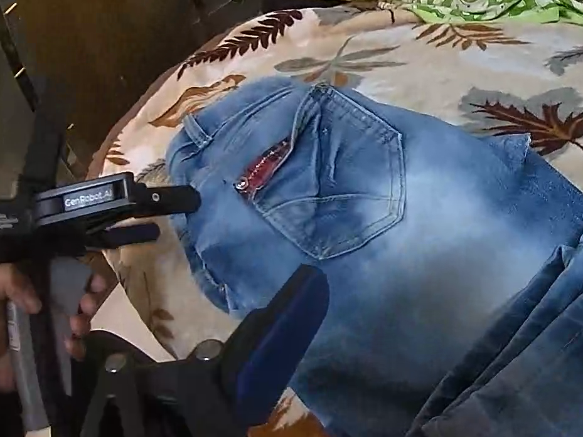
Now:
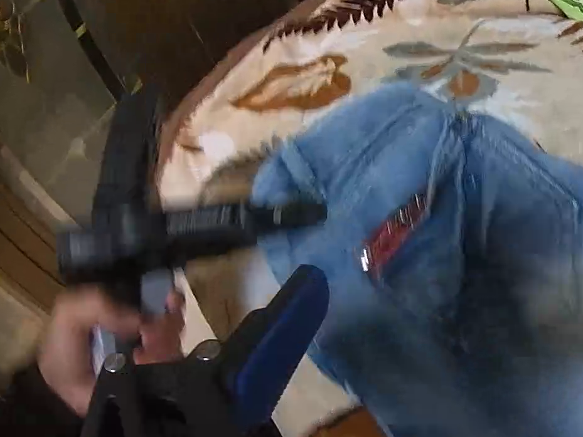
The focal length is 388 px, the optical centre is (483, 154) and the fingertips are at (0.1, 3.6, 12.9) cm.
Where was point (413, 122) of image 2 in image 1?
[287, 94]
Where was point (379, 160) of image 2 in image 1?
[257, 120]
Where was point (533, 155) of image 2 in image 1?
[369, 106]
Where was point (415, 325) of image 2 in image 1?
[281, 237]
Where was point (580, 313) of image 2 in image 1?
[407, 217]
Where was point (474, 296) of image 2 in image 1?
[326, 213]
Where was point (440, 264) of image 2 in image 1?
[300, 190]
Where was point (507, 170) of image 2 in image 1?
[349, 117]
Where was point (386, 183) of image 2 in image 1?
[262, 134]
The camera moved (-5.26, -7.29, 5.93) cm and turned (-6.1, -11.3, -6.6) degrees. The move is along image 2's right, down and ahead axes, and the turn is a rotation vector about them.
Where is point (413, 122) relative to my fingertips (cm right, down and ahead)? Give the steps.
Same point in image 1: (287, 94)
Lens distortion: too large to triangulate
Depth by eye: about 24.4 cm
Right of the camera = (x - centre x) * depth / focal length = (413 - 483) * 24.4 / 388 = -4.4 cm
Down from the camera = (y - centre y) * depth / focal length = (122 - 154) * 24.4 / 388 = -2.0 cm
From the fingertips = (right, down, depth) - fingertips = (-4.4, -2.0, 24.4) - (0.1, 3.6, 12.9) = (-4.5, -5.6, 11.5) cm
Would closing now pinch that exact spot? no
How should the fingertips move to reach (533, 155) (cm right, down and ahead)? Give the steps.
Same point in image 1: (369, 106)
Lens distortion: small
Without the rotation = (369, 106) rotated by (6.1, 11.3, 6.6) degrees = (455, 57)
Parallax in y = 57 - 155 = -98 px
Pixels from centre = 57 - 154 = -97 px
Depth = (focal length * move down - pixels from centre * move ahead) / parallax = (388 * (-7.29) - (-97) * 5.93) / (-98) = (-2828.52 - (-575.21)) / (-98) = -2253.31 / (-98) = 23.0 cm
Right of the camera = (x - centre x) * depth / focal length = (533 - 483) * 23.0 / 388 = 3.0 cm
Down from the camera = (y - centre y) * depth / focal length = (155 - 154) * 23.0 / 388 = 0.1 cm
From the fingertips = (right, down, depth) - fingertips = (3.0, 0.1, 23.0) - (0.1, 3.6, 12.9) = (2.9, -3.5, 10.1) cm
Would closing now pinch that exact spot? no
